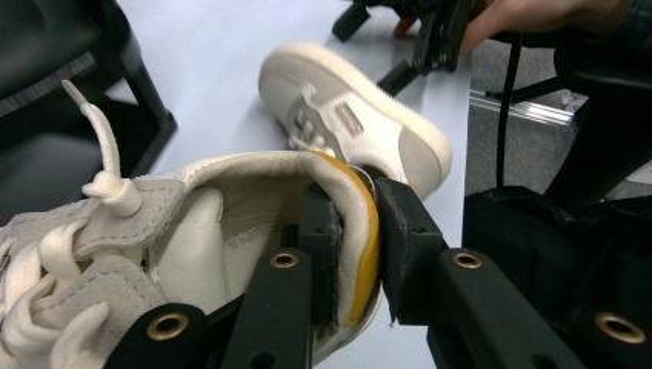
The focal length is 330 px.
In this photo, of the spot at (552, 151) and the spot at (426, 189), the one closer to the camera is the spot at (426, 189).
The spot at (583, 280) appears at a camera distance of 296 millimeters.
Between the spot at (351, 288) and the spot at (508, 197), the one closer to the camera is the spot at (351, 288).
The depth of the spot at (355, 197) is 92 millimeters.
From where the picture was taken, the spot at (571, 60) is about 310 millimeters away.
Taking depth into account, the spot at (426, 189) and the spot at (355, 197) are 142 millimeters apart.
